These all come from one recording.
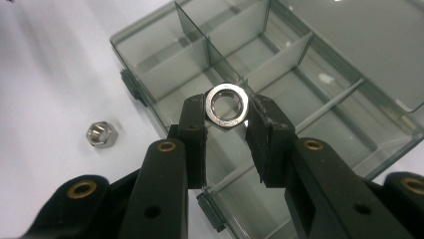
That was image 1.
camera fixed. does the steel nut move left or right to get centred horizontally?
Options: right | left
right
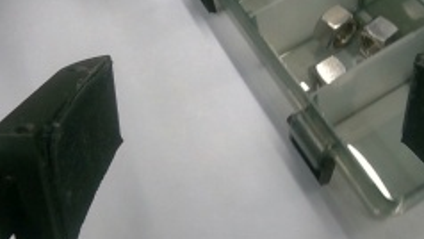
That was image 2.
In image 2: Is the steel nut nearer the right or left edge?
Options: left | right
right
